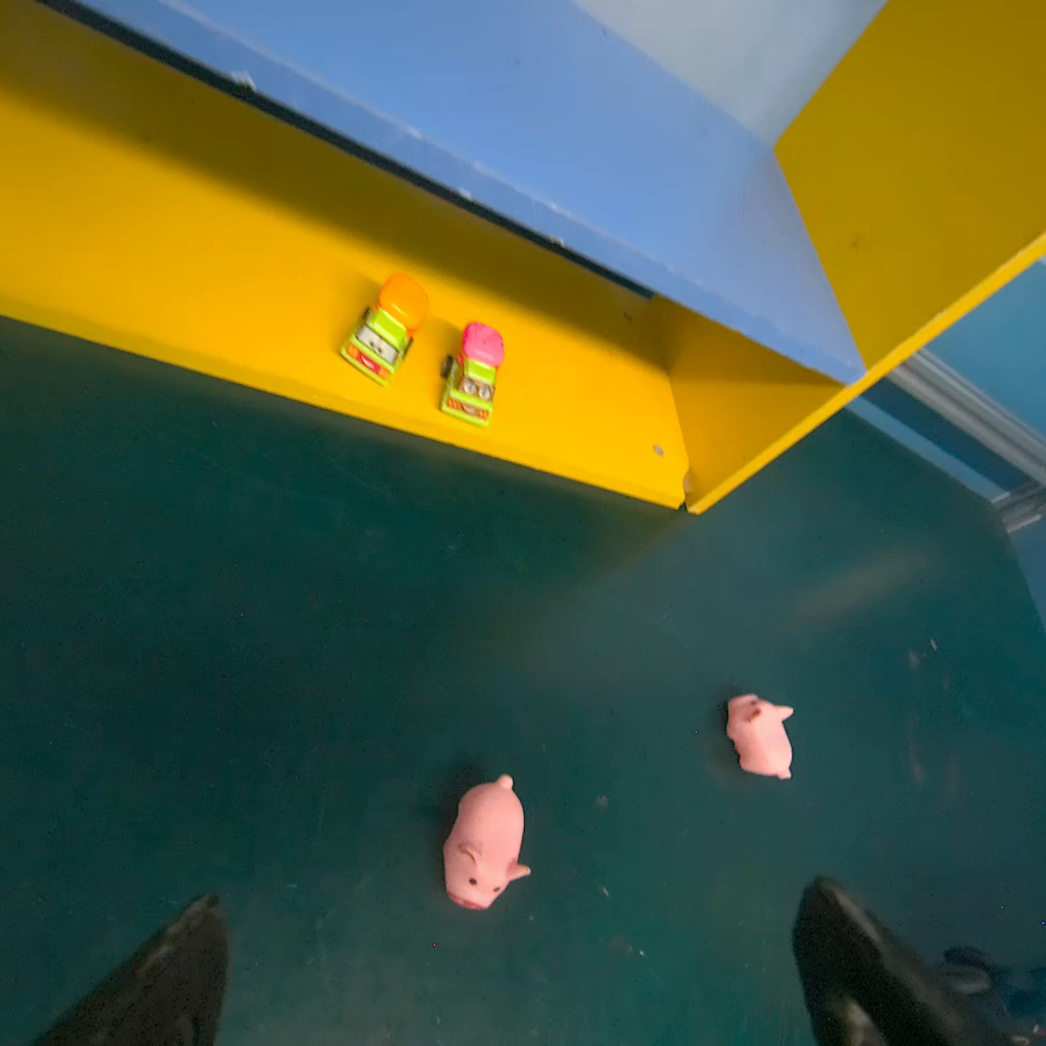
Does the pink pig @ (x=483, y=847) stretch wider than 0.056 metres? nope
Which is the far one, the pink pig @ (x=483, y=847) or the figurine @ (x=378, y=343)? figurine
